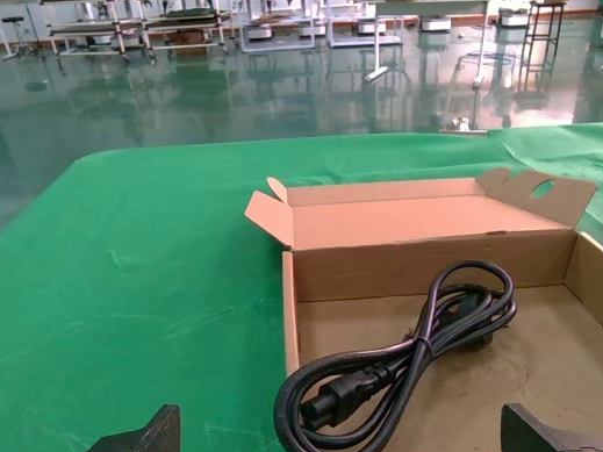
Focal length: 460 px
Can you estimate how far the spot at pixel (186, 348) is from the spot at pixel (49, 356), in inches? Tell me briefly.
It's about 4.3 in.
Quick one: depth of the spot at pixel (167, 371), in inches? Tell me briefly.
About 13.5 in from the camera.
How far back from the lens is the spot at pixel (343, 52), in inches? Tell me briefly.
184.4 in, roughly.
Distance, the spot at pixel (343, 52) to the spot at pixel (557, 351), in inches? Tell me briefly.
It comes to 186.8 in.
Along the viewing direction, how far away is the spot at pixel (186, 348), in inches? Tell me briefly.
The spot at pixel (186, 348) sits about 14.4 in away.
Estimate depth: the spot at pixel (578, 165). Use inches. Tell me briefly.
24.6 in.
